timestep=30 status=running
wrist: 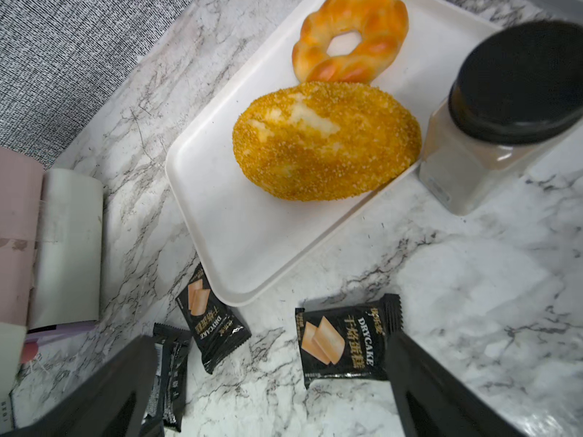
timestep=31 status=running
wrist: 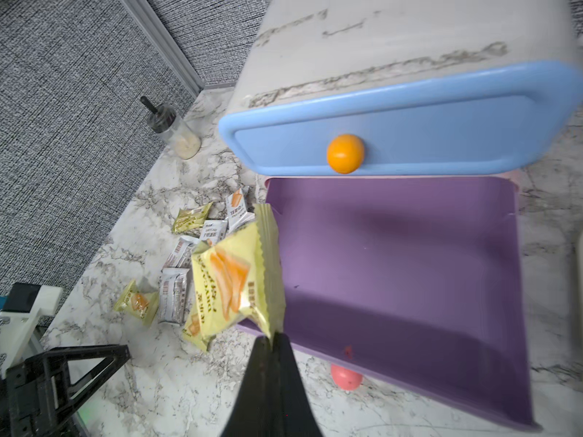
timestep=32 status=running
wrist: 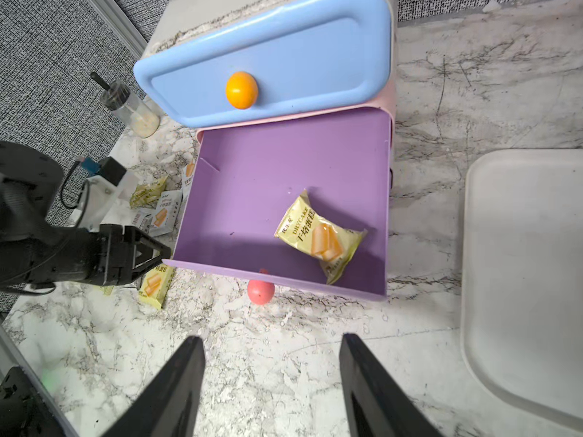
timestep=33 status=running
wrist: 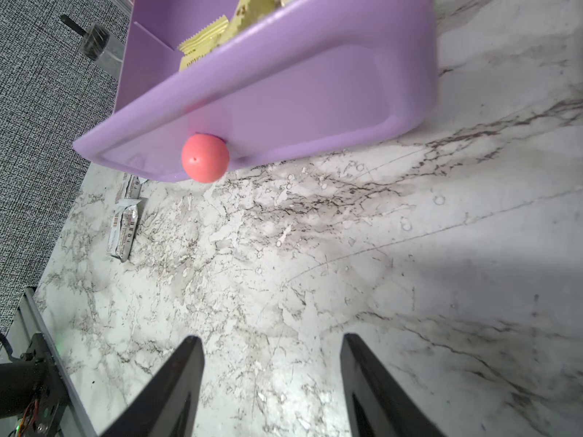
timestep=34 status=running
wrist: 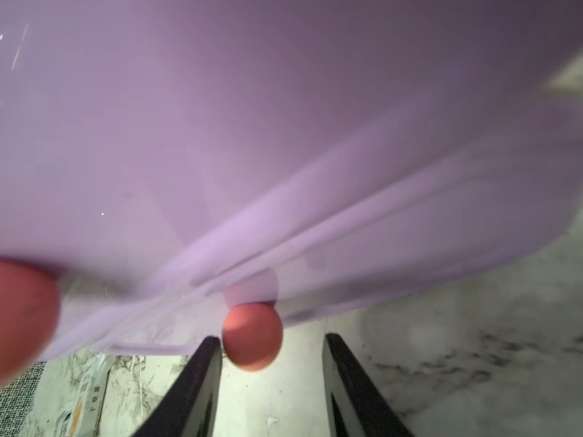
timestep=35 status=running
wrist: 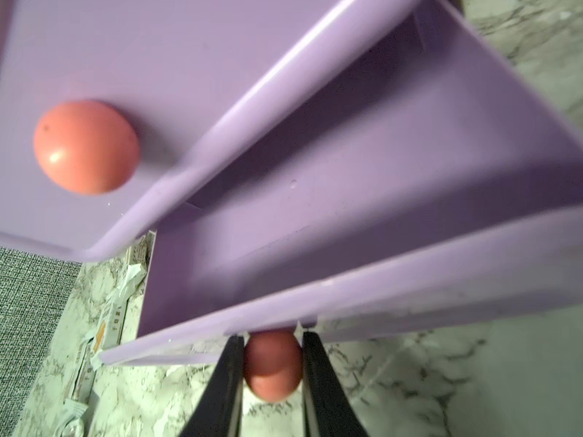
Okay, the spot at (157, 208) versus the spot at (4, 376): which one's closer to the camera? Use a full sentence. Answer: In the depth comparison of the spot at (157, 208) and the spot at (4, 376), the closer one is the spot at (157, 208).
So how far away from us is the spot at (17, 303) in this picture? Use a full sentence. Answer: The range from the camera to the spot at (17, 303) is 47.6 cm.
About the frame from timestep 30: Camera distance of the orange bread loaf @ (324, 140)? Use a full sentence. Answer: The range from the camera to the orange bread loaf @ (324, 140) is 18.0 cm.
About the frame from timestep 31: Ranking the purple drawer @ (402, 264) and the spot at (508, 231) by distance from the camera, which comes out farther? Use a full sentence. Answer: Looking at the purple drawer @ (402, 264) and the spot at (508, 231), the one further back is the purple drawer @ (402, 264).
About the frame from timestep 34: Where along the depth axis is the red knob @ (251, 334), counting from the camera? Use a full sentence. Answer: In camera coordinates, the red knob @ (251, 334) has a depth of 8.9 cm.
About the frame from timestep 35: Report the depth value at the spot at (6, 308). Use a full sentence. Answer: In camera coordinates, the spot at (6, 308) has a depth of 46.2 cm.
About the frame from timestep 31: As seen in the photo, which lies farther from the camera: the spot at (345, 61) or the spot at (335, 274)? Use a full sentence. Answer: Of the spot at (345, 61) and the spot at (335, 274), the more distant from the viewpoint is the spot at (335, 274).
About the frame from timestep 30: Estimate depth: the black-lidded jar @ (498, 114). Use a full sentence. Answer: Seen from the camera, the black-lidded jar @ (498, 114) lies at a depth of 9.8 cm.
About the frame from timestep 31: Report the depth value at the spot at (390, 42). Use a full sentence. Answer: Looking through the camera, the spot at (390, 42) is about 14.5 cm away.
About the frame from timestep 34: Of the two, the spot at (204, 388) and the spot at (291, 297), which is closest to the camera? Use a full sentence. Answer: Between the spot at (204, 388) and the spot at (291, 297), the one more in the foreground is the spot at (204, 388).
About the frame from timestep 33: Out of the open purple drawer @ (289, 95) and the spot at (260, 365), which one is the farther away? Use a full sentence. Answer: Between the spot at (260, 365) and the open purple drawer @ (289, 95), the one that lies farther from the camera is the spot at (260, 365).
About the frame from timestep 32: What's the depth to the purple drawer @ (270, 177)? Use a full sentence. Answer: The distance from the camera to the purple drawer @ (270, 177) is 26.6 cm.
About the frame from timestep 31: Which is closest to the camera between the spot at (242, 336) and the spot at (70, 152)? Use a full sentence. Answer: Between the spot at (242, 336) and the spot at (70, 152), the one closer to the camera is the spot at (242, 336).
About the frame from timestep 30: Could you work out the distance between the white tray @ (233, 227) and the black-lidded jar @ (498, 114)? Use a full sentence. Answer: The white tray @ (233, 227) and the black-lidded jar @ (498, 114) sit about 21.7 cm from each other.
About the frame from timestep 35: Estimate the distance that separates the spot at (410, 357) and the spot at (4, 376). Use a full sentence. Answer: A straight line from the spot at (410, 357) to the spot at (4, 376) would be 76.1 cm long.
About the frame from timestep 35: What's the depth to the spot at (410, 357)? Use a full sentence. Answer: The camera is separated from the spot at (410, 357) by 10.6 cm.
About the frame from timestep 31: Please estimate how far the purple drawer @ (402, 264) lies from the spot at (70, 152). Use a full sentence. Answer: From the purple drawer @ (402, 264) to the spot at (70, 152) it is 70.6 cm.
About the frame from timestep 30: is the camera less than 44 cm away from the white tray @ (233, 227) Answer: Yep
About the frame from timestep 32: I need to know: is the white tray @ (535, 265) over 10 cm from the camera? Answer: Yep
